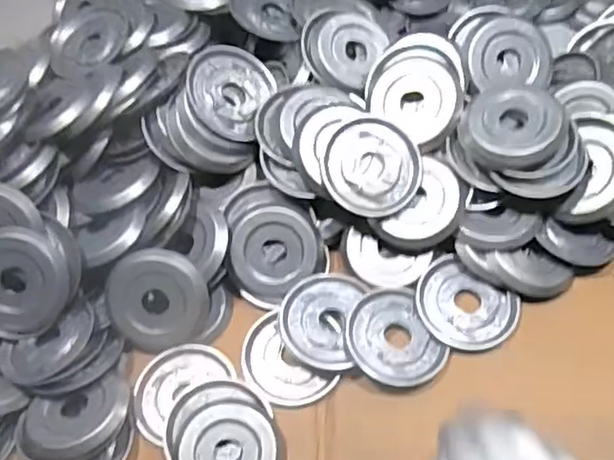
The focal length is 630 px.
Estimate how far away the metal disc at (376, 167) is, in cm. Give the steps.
Edges: (371, 115), (371, 220)
Physical size ≈ 8.8 cm
Size in pixels = 220 - 115 = 105 px
Distance = focal length · physical size / size in pixels = 630 · 8.8 / 105 = 52.8 cm
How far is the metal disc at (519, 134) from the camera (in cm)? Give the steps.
Edges: (457, 129), (568, 129)
Physical size ≈ 9.3 cm
Size in pixels = 568 - 457 = 111 px
Distance = focal length · physical size / size in pixels = 630 · 9.3 / 111 = 52.8 cm
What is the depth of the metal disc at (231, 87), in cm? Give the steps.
Edges: (190, 62), (269, 98)
Physical size ≈ 7.8 cm
Size in pixels = √((269 - 190)² + (98 - 62)²) = 87 px
Distance = focal length · physical size / size in pixels = 630 · 7.8 / 87 = 56.5 cm
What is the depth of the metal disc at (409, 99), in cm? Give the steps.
Edges: (378, 62), (456, 119)
Physical size ≈ 8.6 cm
Size in pixels = √((456 - 378)² + (119 - 62)²) = 97 px
Distance = focal length · physical size / size in pixels = 630 · 8.6 / 97 = 55.9 cm
